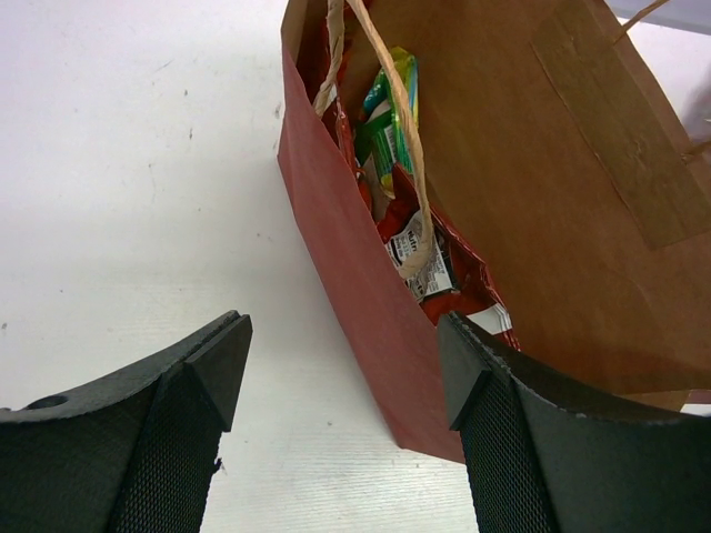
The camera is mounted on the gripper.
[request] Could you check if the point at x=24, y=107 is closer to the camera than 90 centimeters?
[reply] Yes.
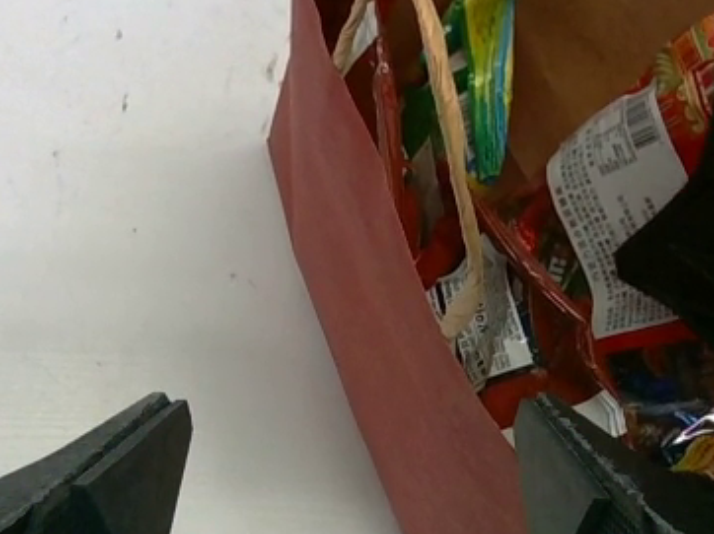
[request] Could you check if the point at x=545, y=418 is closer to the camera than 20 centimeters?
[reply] Yes.
